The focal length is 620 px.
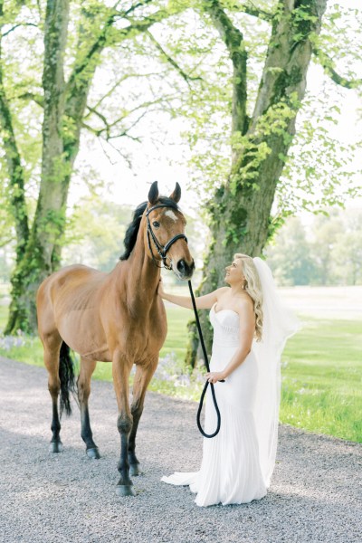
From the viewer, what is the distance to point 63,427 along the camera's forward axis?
7.48m

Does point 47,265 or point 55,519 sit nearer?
point 55,519

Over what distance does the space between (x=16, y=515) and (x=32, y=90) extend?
1585 centimetres

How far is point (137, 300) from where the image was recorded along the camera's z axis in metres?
5.26

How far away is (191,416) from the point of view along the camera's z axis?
7961 mm

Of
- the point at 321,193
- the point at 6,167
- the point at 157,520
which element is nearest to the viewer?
the point at 157,520

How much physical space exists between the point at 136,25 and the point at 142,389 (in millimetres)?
11245

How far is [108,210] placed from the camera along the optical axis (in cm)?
2444

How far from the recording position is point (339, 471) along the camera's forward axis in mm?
5793

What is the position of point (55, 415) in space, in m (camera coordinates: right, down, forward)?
(-1.32, 1.52, 6.56)

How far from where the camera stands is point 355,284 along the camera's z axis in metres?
64.2

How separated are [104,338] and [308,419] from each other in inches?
128

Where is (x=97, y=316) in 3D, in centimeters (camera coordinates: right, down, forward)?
(-79, 42, 585)

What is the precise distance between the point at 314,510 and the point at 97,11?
12137mm

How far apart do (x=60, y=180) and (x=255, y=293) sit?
10547 millimetres

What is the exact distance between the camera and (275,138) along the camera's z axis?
9820 mm

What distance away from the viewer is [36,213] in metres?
15.3

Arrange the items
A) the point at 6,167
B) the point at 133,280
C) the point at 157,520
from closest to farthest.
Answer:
the point at 157,520 → the point at 133,280 → the point at 6,167

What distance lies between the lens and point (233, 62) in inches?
428

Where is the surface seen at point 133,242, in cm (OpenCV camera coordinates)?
(-41, -25, 536)

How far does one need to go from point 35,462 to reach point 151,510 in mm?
1761

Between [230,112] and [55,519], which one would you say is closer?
[55,519]
